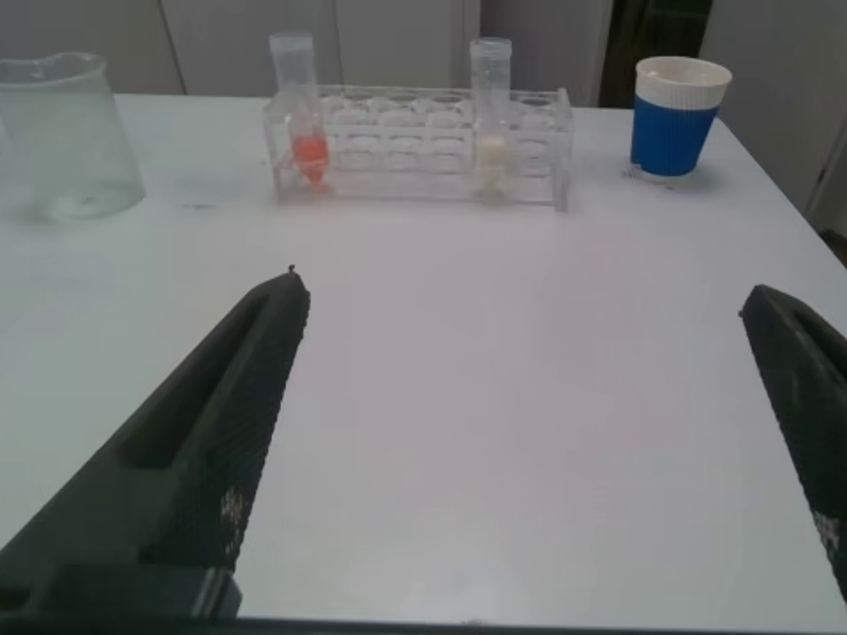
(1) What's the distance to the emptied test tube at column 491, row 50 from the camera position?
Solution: Around 16.3 inches.
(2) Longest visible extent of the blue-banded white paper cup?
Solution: Around 3.7 inches.
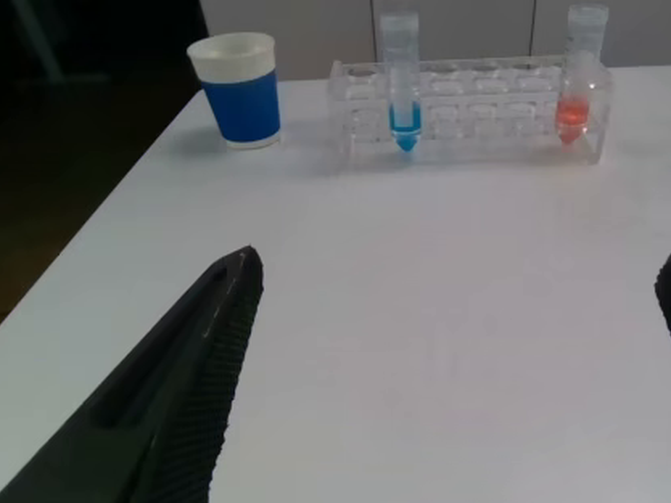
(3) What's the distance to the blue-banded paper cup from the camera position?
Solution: Around 18.9 inches.
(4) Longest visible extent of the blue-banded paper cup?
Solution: Around 4.1 inches.
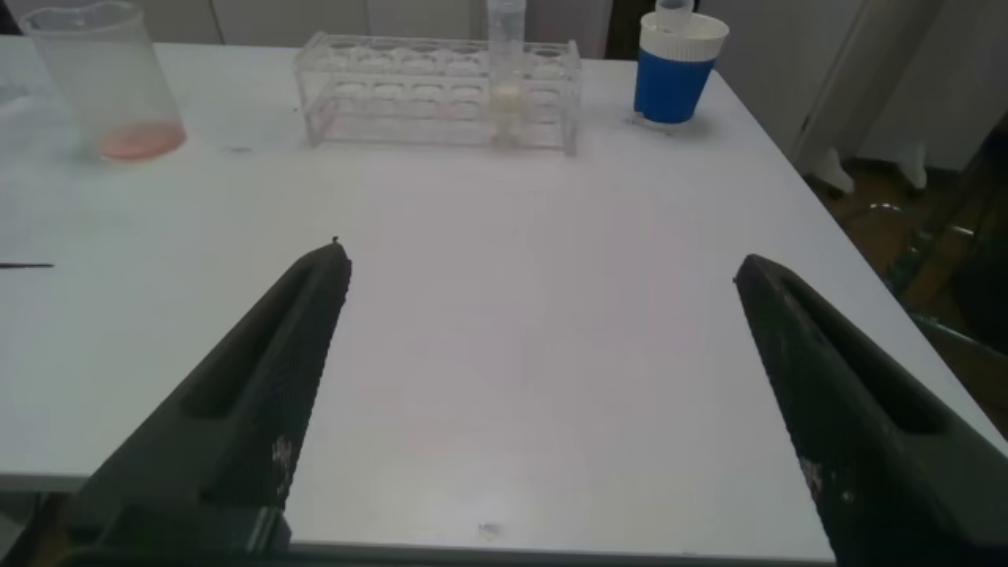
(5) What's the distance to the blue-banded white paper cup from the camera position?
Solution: Around 17.6 inches.
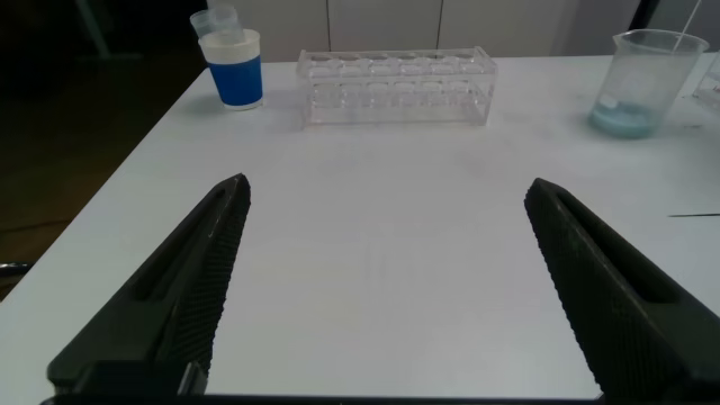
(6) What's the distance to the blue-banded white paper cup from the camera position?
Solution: Around 18.0 inches.
